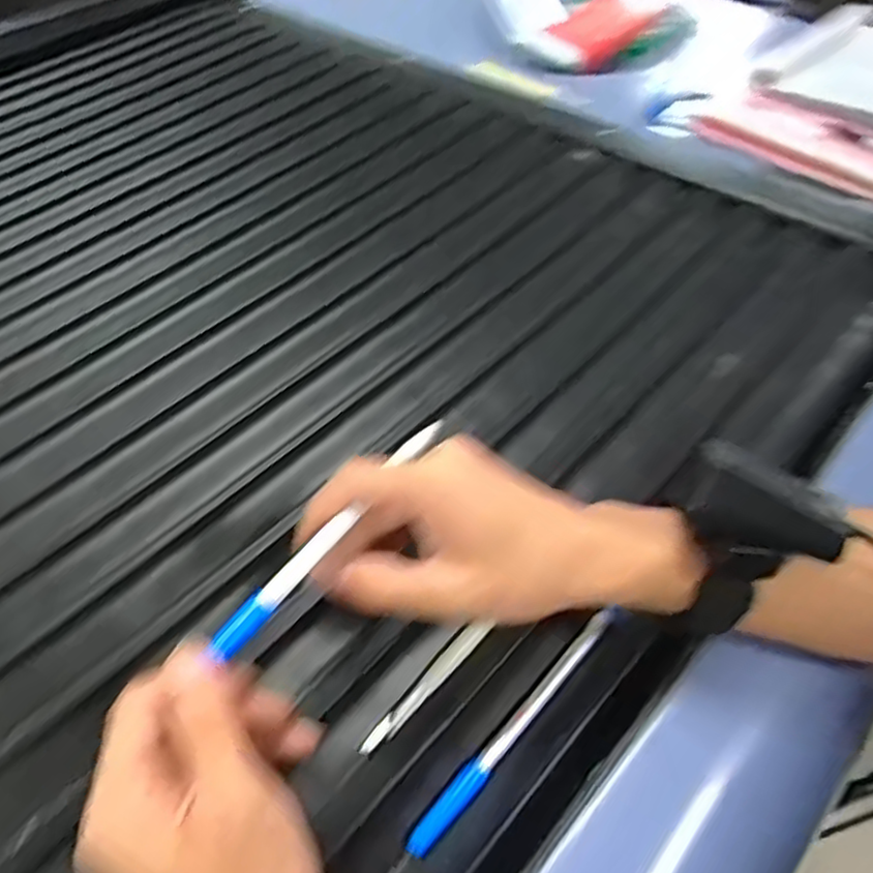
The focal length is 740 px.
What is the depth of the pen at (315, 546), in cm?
33.0
